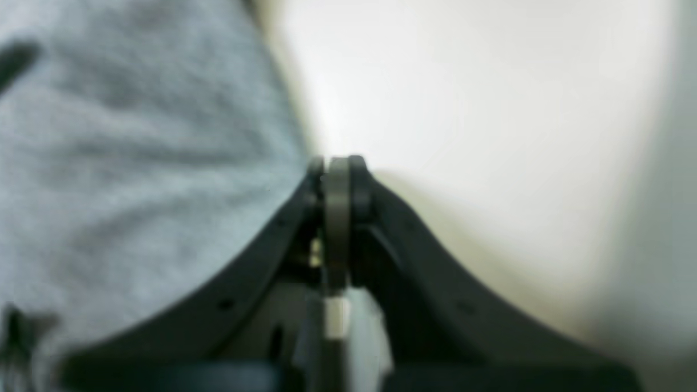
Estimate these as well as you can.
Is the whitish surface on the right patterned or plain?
Plain, with no clear pattern
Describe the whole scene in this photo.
A dark gripper reaches up from the bottom of a blurry close-up view. Grey, cloth-like material lies on the left, and a plain whitish surface fills much of the right, with a greyer area at the far right edge.
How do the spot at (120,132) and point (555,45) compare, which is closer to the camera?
Point (555,45)
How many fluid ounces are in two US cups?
Two US cups hold 16 US fluid ounces.
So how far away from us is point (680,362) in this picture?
Approx. 98 mm
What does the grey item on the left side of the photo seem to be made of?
It seems to be made of soft fabric.
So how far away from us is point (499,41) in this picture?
Approx. 113 mm
